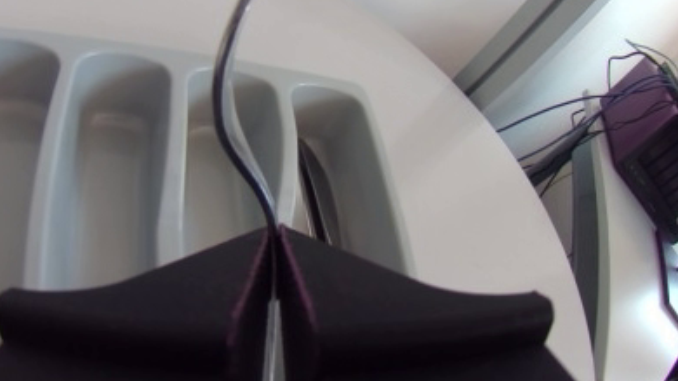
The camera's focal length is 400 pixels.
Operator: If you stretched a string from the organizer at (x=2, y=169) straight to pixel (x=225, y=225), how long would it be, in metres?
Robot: Roughly 0.145 metres.
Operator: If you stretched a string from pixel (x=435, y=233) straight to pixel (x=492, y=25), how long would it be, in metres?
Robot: Roughly 0.585 metres.
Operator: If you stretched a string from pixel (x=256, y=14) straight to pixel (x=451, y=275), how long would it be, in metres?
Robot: Roughly 0.302 metres.
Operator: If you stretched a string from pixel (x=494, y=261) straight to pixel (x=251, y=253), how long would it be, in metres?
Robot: Roughly 0.331 metres.
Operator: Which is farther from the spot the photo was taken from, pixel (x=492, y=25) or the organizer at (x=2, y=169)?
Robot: That would be pixel (x=492, y=25).
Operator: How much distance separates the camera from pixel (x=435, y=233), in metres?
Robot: About 0.333 metres.
